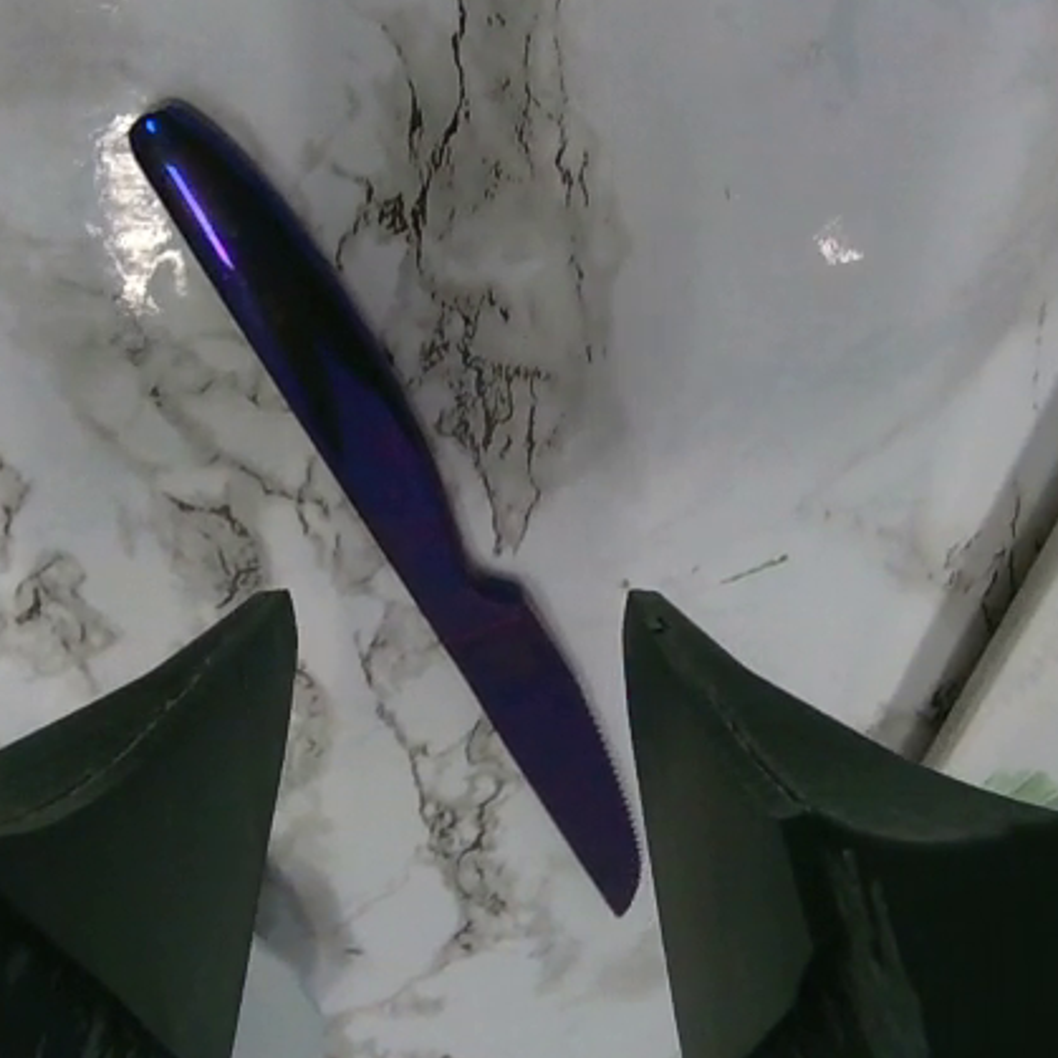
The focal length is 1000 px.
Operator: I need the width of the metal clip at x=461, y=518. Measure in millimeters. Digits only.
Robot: not in this picture
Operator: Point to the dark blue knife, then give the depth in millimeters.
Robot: x=369, y=458, 163 millimeters
